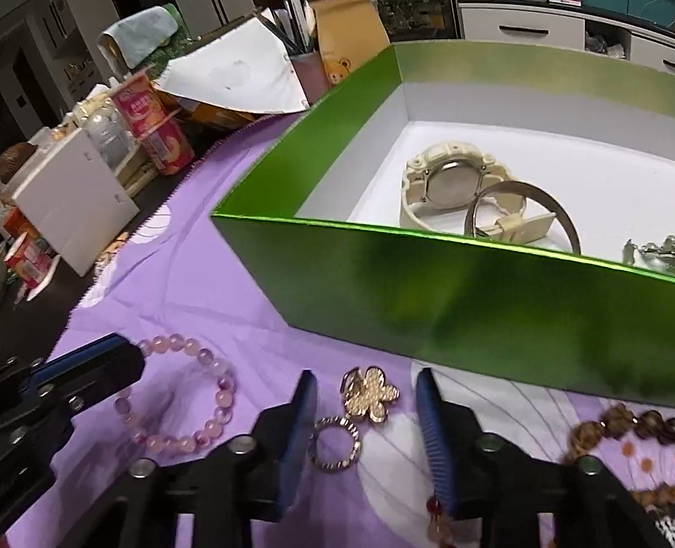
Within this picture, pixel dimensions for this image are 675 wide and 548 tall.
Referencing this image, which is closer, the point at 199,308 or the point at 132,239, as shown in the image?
the point at 199,308

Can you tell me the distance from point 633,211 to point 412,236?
171 mm

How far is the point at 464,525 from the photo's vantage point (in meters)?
0.088

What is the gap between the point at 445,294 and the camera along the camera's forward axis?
0.092m

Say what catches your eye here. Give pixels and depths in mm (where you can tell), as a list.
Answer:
- metal bangle (528, 208)
- gold flower charm (372, 395): 120 mm
- cream watch (450, 191): 170 mm
- green box (484, 292): 84 mm
- red bead bracelet (442, 538)
- pink bead bracelet (188, 395)

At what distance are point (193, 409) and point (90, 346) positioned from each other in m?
0.060

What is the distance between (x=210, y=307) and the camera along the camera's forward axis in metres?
0.191

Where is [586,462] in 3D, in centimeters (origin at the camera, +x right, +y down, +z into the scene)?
(6.0, 4.6, 5.8)

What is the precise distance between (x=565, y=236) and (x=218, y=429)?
0.642ft

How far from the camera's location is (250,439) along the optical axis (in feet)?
0.258

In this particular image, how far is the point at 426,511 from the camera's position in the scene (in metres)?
0.096

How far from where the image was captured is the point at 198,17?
207.7 cm

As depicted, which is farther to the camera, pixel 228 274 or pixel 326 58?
pixel 326 58

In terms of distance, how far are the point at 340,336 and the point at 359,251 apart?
0.065m

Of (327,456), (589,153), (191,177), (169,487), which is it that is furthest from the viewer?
(191,177)

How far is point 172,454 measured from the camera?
0.136 m

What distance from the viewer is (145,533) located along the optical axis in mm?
47

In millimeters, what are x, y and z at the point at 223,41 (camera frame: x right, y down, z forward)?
(-152, -298, 350)
